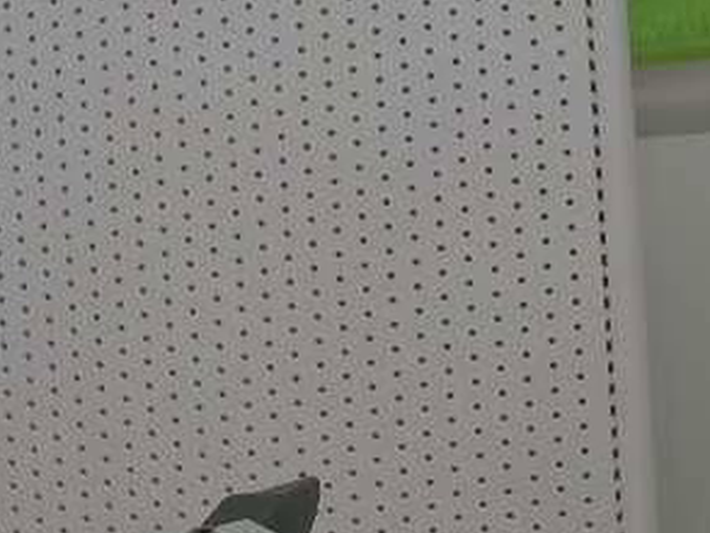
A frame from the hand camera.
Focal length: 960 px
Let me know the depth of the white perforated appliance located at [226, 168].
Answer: 25.5 inches
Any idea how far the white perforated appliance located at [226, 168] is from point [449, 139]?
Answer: 5.9 inches
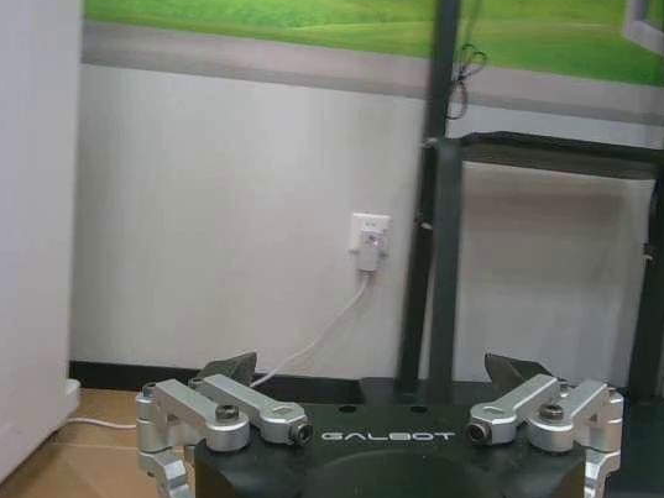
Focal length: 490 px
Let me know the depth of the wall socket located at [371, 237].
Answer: 40.1 inches
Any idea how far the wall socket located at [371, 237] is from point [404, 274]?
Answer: 4.7 inches
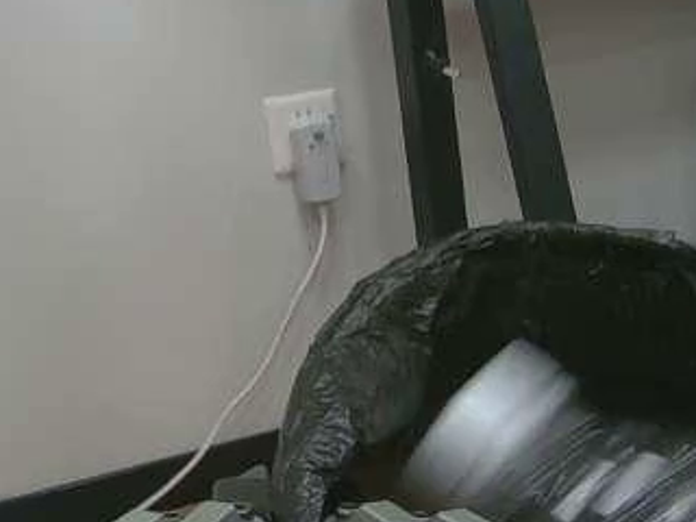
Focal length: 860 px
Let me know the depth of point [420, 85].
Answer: 33.4 inches
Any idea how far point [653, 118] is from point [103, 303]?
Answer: 28.5 inches
